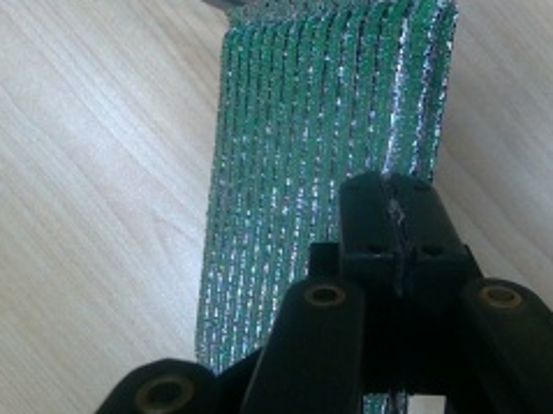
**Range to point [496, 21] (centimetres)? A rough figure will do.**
Roughly 19 cm.

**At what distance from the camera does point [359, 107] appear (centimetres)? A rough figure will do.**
Roughly 12 cm.

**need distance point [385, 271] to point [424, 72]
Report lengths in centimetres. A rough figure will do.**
Roughly 5 cm.

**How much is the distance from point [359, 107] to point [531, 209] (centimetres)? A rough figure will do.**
Roughly 12 cm.

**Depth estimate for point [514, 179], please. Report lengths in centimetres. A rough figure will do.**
Roughly 20 cm.

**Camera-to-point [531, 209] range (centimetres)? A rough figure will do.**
Roughly 20 cm.

